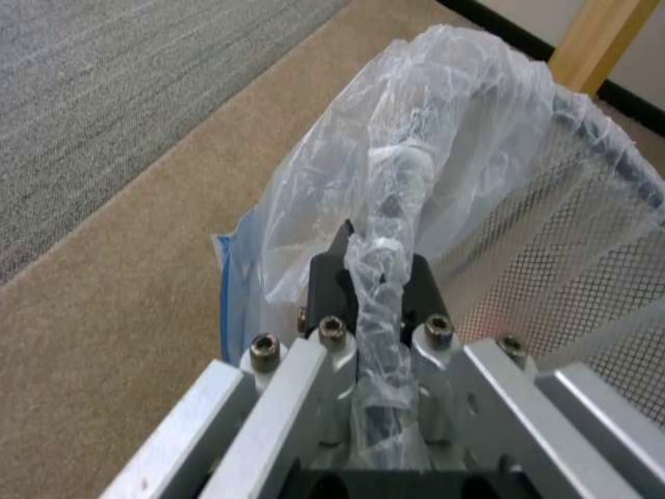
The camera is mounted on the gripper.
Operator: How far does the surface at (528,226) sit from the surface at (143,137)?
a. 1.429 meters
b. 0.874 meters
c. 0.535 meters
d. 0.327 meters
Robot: c
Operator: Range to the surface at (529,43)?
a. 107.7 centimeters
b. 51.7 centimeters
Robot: a
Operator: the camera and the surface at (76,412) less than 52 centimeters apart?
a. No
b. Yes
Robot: b
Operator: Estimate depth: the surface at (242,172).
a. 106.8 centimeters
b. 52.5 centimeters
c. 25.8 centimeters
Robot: b
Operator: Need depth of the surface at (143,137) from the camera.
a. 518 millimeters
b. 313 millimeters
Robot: a
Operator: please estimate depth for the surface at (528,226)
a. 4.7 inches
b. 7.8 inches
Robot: b
